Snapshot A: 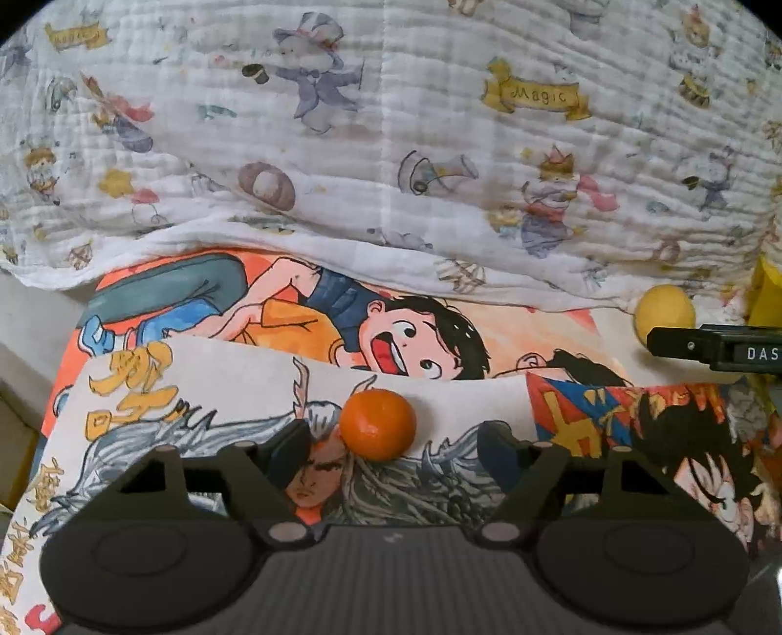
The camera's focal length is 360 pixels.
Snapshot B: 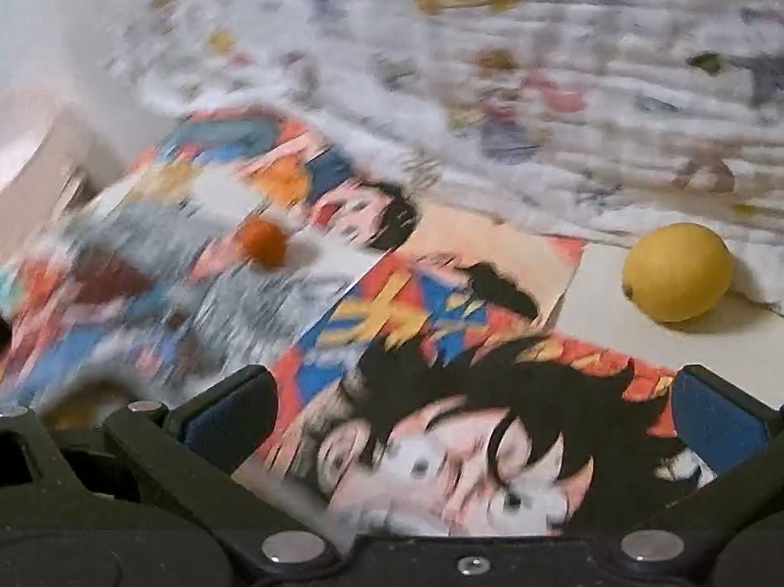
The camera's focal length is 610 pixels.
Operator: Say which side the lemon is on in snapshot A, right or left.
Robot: Right
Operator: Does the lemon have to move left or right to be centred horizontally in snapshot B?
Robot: Left
